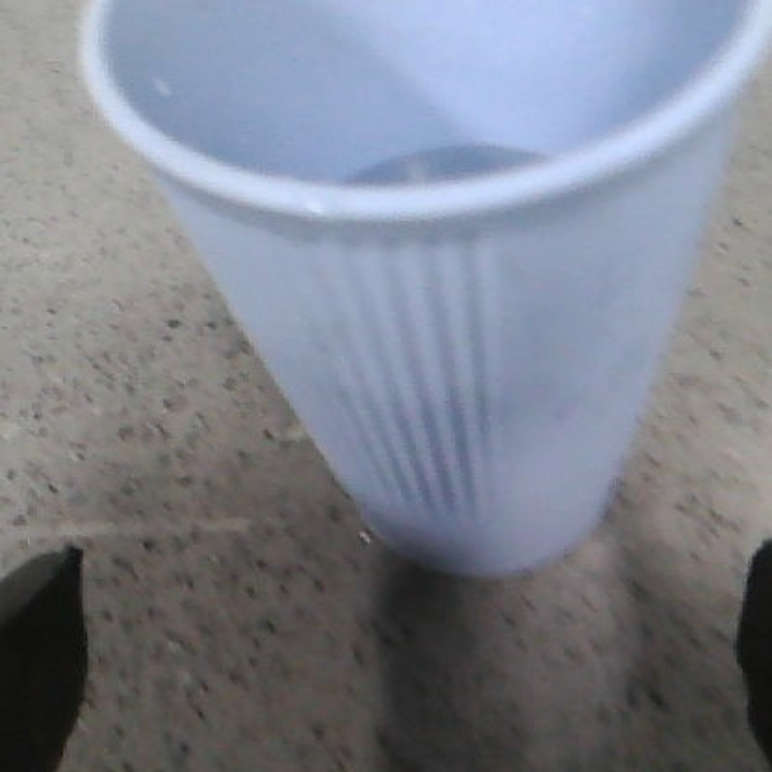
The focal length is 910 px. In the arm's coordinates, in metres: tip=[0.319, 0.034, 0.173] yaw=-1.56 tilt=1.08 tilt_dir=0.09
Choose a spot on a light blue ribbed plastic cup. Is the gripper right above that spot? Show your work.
Light blue ribbed plastic cup: at (459, 310)
Where the gripper would land: (470, 747)
Gap right in the picture ≈ 0.009 m
Gap up in the picture ≈ 0.016 m
Picture right, in the arm's axes = (cos(yaw), sin(yaw)) = (cos(-1.56), sin(-1.56)) = (0.011, -1.000)
Picture up, in the arm's axes = (-sin(yaw), cos(yaw)) = (1.000, 0.011)
Move = gap right · picture right + gap up · picture up = 0.009 · (0.011, -1.000) + 0.016 · (1.000, 0.011) = (0.016, -0.009) m
Goal = tip + move = (0.319, 0.034) + (0.016, -0.009) = (0.335, 0.025) m
Length of the move = √(0.016² + (-0.009)²) = 0.018 m
Lined up (within 0.02 m)? 0.018 < 0.02, so yes
